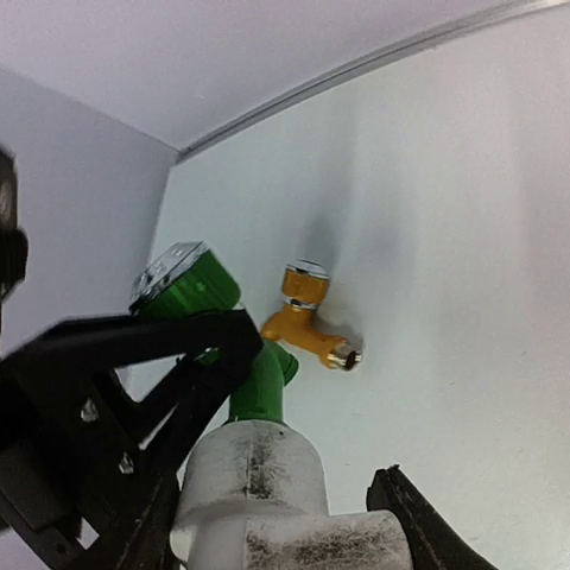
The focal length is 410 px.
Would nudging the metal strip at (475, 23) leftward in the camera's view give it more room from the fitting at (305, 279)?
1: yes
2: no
2: no

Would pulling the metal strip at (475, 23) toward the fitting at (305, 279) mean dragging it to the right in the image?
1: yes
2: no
2: no

